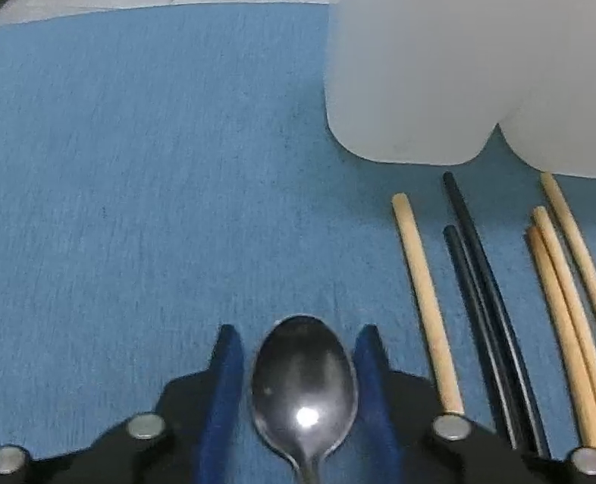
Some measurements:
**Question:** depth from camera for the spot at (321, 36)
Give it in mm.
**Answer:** approx. 219 mm

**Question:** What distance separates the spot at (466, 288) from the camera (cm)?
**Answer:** approx. 14.2 cm

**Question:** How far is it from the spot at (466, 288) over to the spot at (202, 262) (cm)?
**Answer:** approx. 8.4 cm

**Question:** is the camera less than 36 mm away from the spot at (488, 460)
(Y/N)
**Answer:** N

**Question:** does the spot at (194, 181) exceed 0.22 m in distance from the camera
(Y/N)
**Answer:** N

